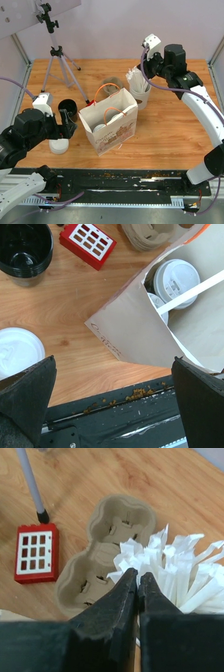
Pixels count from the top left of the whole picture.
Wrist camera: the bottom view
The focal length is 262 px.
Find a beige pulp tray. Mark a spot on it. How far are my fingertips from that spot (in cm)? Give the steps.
Where the fingertips would meet: pixel (139, 575), depth ≈ 14.9 cm
Beige pulp tray: pixel (102, 551), depth ≈ 40.3 cm
Ahead = object depth - fingertip depth = 40.3 - 14.9 = 25.4 cm
Right of the fingertips ≈ -6.7 cm
Down from the fingertips ≈ -0.5 cm
Distance = √(ahead² + right² + down²) = √(25.4² + (-6.7)² + (-0.5)²) = 26.3 cm
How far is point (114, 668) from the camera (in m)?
0.06
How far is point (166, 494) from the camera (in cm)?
53.6
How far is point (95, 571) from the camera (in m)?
0.42
